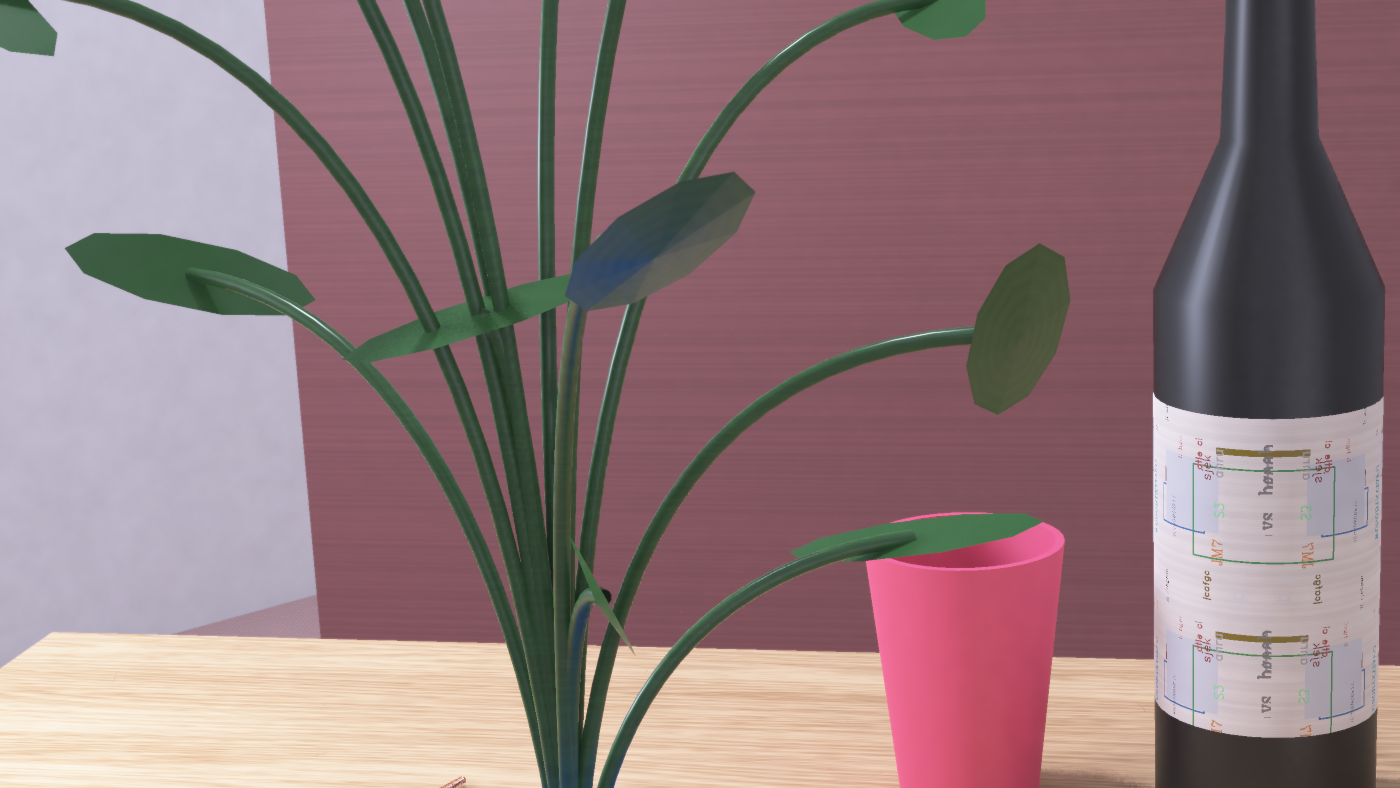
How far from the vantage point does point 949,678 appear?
2.653 ft

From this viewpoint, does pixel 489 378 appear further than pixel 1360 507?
No

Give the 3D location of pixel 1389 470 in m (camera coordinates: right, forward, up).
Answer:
(0.379, 1.284, -0.042)

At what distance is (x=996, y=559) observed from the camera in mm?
858

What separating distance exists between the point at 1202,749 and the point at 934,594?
0.10 metres

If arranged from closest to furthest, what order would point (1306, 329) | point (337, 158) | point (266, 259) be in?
point (337, 158) < point (1306, 329) < point (266, 259)

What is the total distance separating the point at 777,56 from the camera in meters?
0.55

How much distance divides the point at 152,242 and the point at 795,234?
725 millimetres

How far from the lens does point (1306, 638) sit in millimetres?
775

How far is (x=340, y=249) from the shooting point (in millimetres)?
1381

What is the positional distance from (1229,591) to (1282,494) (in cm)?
3.8

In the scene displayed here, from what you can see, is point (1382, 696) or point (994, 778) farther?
point (1382, 696)

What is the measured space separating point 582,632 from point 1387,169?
0.83m

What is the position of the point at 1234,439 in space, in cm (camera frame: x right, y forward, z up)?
(17.5, 76.4, -1.5)

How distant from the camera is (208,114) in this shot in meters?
3.78

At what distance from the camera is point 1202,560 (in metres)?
0.78

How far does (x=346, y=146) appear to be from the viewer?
1.36 m
